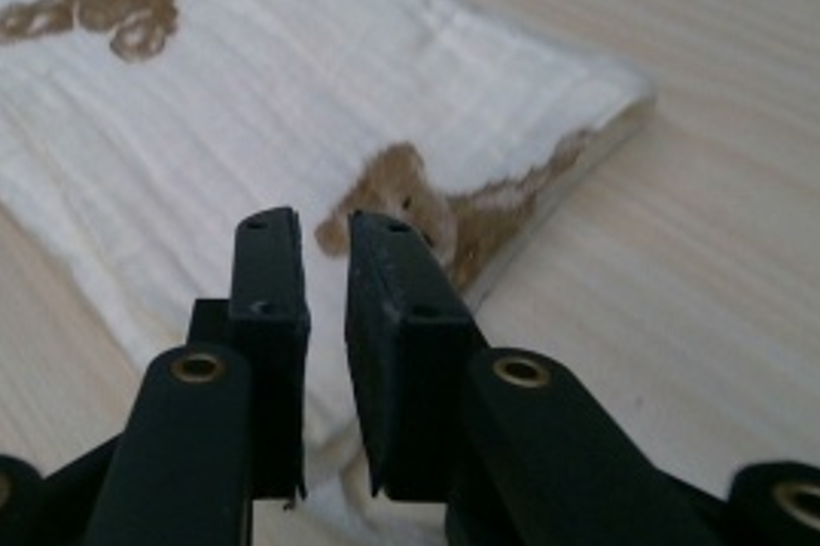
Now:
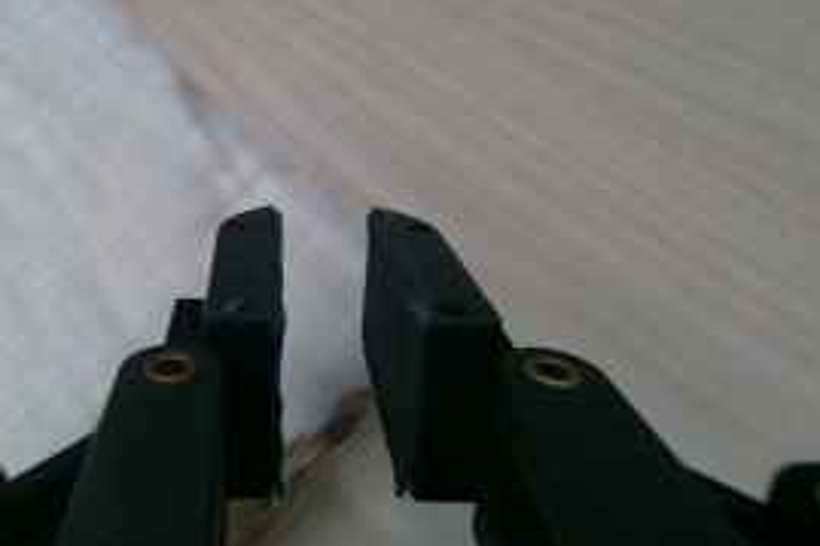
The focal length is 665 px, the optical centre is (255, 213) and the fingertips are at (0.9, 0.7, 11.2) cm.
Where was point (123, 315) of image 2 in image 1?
[361, 112]
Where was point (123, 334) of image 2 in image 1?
[365, 124]
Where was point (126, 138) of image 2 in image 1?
out of view
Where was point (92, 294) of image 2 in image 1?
[332, 102]
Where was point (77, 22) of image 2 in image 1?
out of view
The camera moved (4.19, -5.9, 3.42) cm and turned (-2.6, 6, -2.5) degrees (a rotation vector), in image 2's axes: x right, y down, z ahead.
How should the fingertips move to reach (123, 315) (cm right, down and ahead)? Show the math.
In image 1: (361, 112)
Lens distortion: small
Without the rotation = (361, 112) rotated by (2.6, -6, 2.5) degrees = (296, 85)
Shift in y = 85 - 315 = -230 px
Pixels from centre = 85 - 213 = -128 px
Depth = (focal length · move down - pixels from centre · move ahead) / shift = (665 · (-5.9) - (-128) · 3.42) / (-230) = (-3923.5 - (-437.76)) / (-230) = -3485.74 / (-230) = 15.2 cm
Right of the camera = (x - centre x) · depth / focal length = (123 - 255) · 15.2 / 665 = -3.0 cm
Down from the camera = (y - centre y) · depth / focal length = (315 - 213) · 15.2 / 665 = 2.3 cm
Offset = (right, down, depth) - fingertips = (-3.0, 2.3, 15.2) - (0.9, 0.7, 11.2) = (-3.9, 1.6, 4.0) cm
Between the fingers? no
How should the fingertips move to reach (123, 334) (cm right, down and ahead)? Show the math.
In image 1: (365, 124)
Lens distortion: small
Without the rotation = (365, 124) rotated by (2.6, -6, 2.5) degrees = (299, 98)
Shift in y = 98 - 334 = -236 px
Pixels from centre = 98 - 213 = -115 px
Depth = (focal length · move down - pixels from centre · move ahead) / shift = (665 · (-5.9) - (-115) · 3.42) / (-236) = (-3923.5 - (-393.3)) / (-236) = -3530.2 / (-236) = 15.0 cm
Right of the camera = (x - centre x) · depth / focal length = (123 - 255) · 15.0 / 665 = -3.0 cm
Down from the camera = (y - centre y) · depth / focal length = (334 - 213) · 15.0 / 665 = 2.7 cm
Offset = (right, down, depth) - fingertips = (-3.0, 2.7, 15.0) - (0.9, 0.7, 11.2) = (-3.9, 2.0, 3.8) cm
Between the fingers? no
